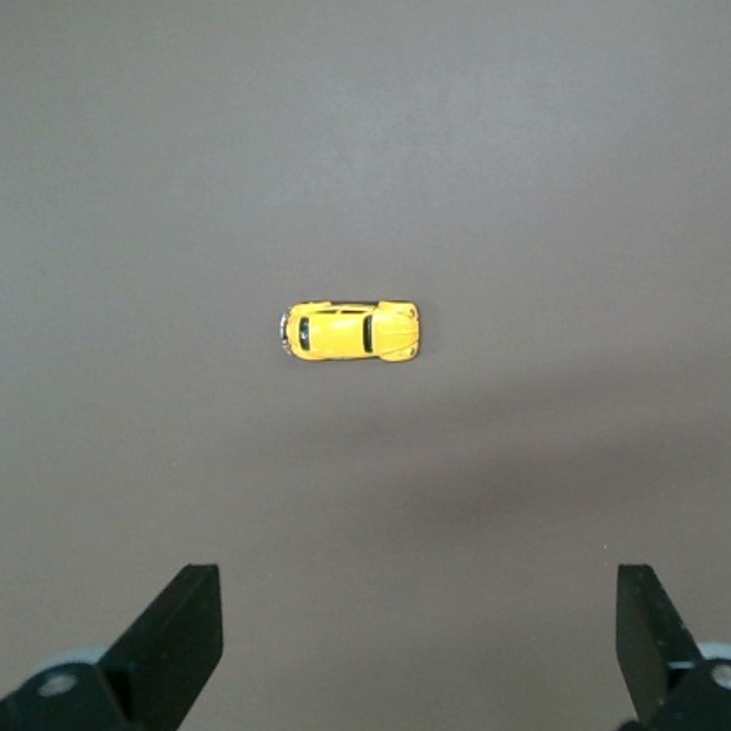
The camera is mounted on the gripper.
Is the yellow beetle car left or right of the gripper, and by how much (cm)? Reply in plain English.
From here, 9.9 cm left.
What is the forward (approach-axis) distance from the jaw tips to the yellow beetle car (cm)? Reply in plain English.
Something like 35.7 cm.
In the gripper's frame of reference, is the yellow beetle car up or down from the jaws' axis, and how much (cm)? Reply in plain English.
Target offset 2.4 cm up.
